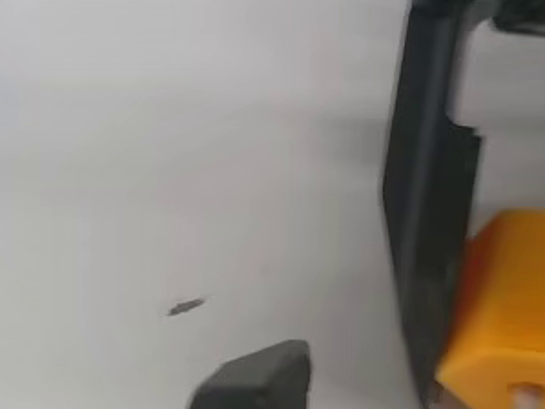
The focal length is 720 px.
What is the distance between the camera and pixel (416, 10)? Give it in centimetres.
11.3 cm
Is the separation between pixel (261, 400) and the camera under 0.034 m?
No
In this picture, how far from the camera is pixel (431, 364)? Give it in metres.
0.118 m
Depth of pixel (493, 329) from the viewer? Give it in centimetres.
10.9 cm
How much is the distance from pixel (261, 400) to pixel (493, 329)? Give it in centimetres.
5.2 cm
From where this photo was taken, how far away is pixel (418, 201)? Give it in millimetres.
113 mm
